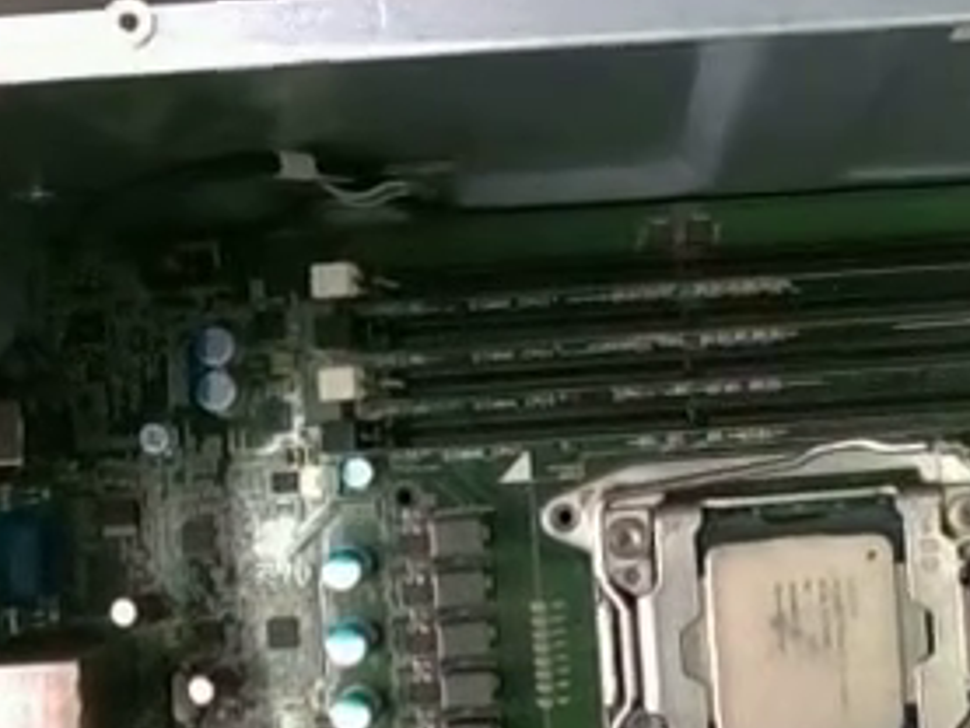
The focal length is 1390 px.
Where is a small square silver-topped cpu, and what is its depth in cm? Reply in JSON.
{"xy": [800, 610], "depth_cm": 27.8}
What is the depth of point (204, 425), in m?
0.282
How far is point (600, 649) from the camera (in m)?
0.284
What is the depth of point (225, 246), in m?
0.283
